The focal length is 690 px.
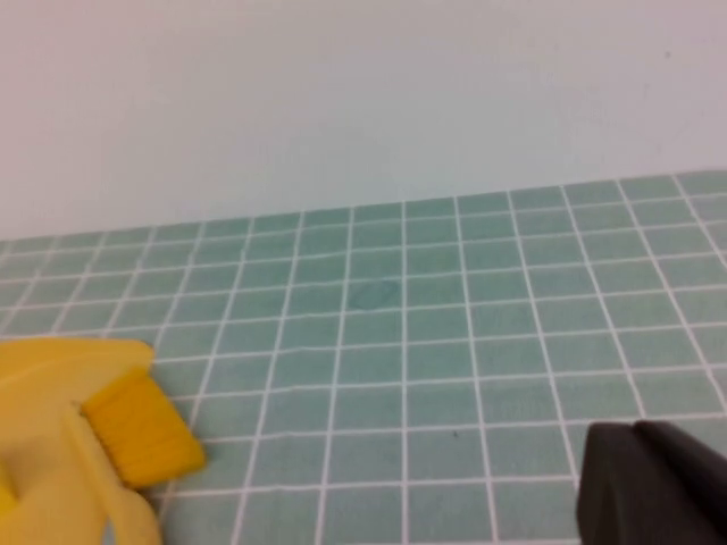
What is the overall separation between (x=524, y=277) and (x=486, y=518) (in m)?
0.212

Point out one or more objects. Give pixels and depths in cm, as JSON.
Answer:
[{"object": "brush bristles", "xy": [142, 432], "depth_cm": 43.4}, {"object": "dustpan", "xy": [44, 386], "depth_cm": 50.6}]

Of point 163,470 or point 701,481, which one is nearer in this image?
point 701,481

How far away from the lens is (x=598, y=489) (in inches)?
4.25

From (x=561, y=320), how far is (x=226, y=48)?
33.0 cm

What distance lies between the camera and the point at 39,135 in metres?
0.606

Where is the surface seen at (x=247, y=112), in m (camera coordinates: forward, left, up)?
(0.582, 0.096, 0.148)

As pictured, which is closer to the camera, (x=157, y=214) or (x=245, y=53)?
(x=245, y=53)

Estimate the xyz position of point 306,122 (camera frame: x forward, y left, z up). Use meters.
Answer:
(0.586, 0.047, 0.141)

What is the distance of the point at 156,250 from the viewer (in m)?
0.631

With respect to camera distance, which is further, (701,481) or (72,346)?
(72,346)

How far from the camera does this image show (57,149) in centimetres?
61.4

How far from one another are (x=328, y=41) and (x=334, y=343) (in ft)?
0.770

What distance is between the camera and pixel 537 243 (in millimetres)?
563

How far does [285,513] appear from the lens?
0.395 metres

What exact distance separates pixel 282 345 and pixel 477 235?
0.636 feet

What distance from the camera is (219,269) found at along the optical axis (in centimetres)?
59.5

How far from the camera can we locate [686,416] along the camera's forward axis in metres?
0.413
